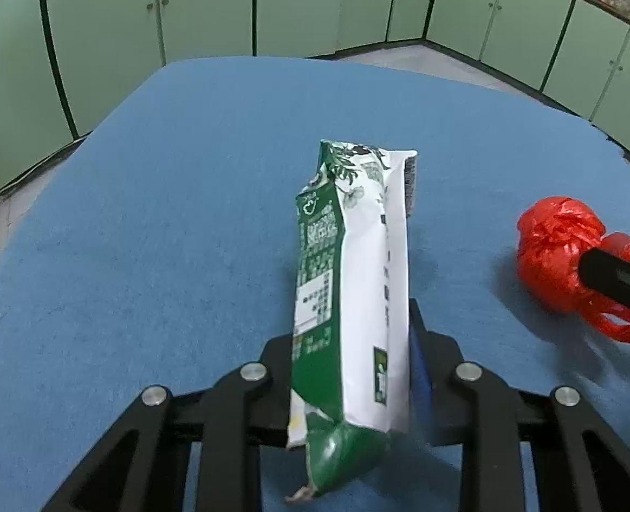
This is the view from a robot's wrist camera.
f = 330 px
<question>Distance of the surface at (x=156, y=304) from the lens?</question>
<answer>Roughly 146mm.</answer>
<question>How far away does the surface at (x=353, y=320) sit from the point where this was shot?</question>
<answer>The depth is 77mm.</answer>
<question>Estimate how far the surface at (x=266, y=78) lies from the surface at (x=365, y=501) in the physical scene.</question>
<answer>About 334mm apart.</answer>
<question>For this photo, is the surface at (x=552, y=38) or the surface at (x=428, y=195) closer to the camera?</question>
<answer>The surface at (x=428, y=195) is nearer.</answer>
